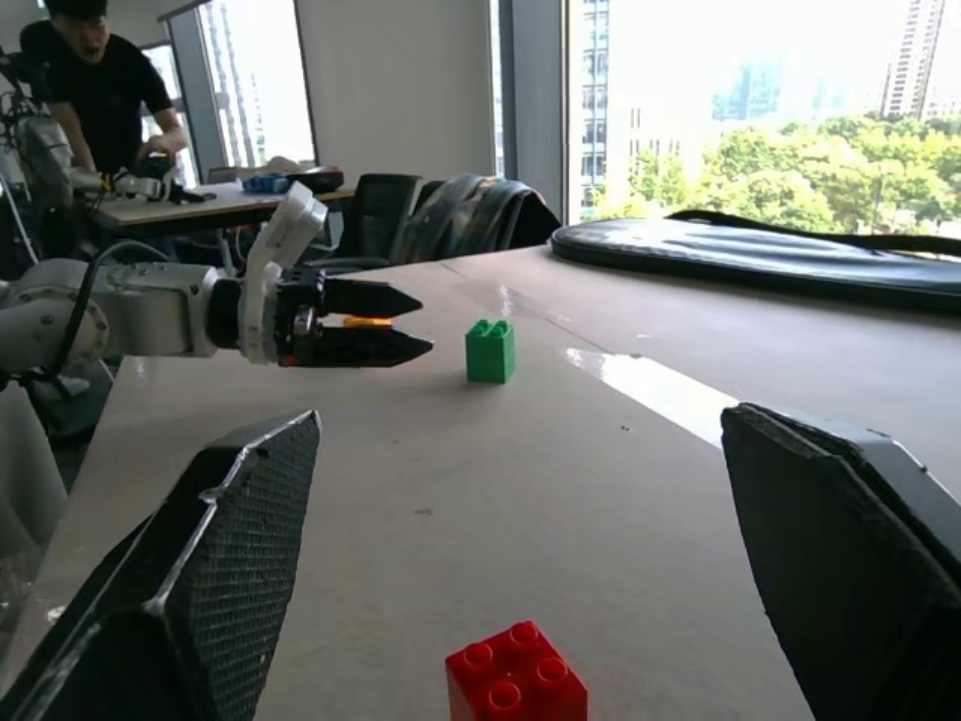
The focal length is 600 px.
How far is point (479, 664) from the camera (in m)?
0.168
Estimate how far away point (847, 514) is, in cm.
6.7
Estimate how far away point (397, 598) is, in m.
0.254
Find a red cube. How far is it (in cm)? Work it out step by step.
Location: (515, 681)
Opposite edges: (446, 670), (572, 670)
Apparent size = 572 - 446 = 126 px
Physical size ≈ 3.6 cm
Depth = focal length × physical size / apparent size = 600 × 3.6 / 126 = 17.1 cm
